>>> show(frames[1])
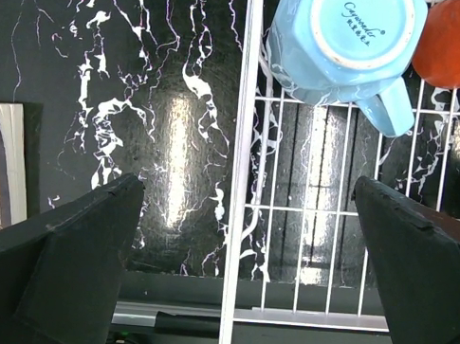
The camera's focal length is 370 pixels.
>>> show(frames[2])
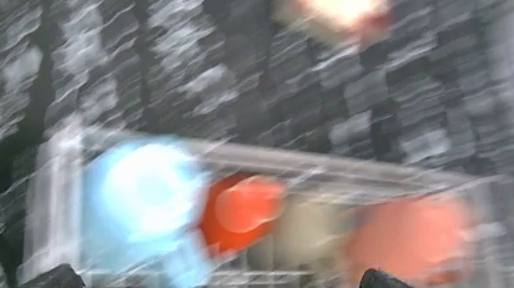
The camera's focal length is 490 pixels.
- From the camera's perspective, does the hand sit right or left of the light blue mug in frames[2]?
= right
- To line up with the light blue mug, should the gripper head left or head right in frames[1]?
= right
